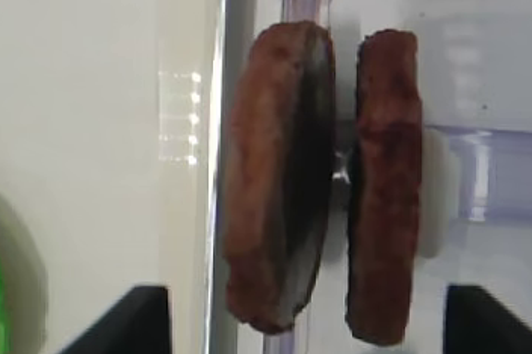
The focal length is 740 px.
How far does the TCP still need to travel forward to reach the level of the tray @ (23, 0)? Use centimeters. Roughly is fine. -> 17 centimeters
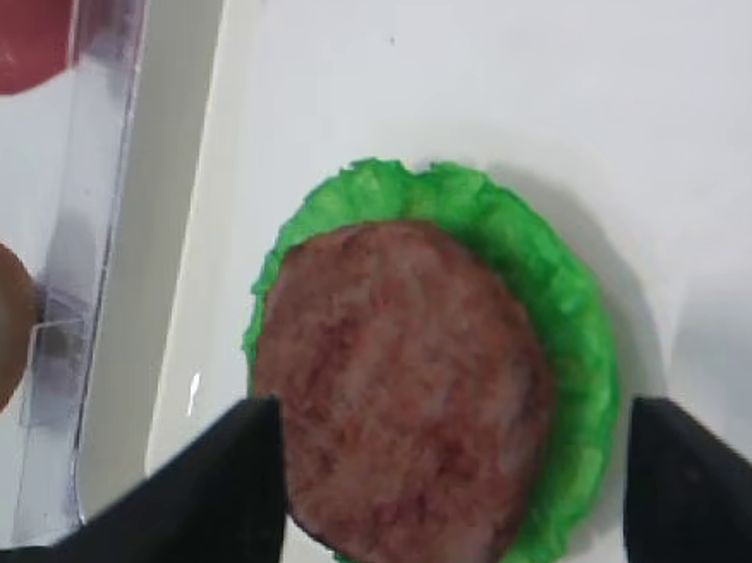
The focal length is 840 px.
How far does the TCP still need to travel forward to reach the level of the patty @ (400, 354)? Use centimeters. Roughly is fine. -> 7 centimeters
